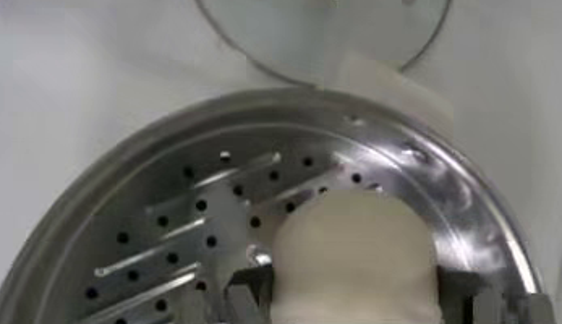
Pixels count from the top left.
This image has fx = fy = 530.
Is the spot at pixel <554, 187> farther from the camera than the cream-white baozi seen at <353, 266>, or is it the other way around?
The spot at pixel <554, 187>
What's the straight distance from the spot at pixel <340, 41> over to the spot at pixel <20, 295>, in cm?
36.2 centimeters
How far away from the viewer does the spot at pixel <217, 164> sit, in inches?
13.3 inches
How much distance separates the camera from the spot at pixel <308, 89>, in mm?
285 millimeters
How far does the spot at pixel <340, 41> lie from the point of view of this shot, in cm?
51.5 centimeters
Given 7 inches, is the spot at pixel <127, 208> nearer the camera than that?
No
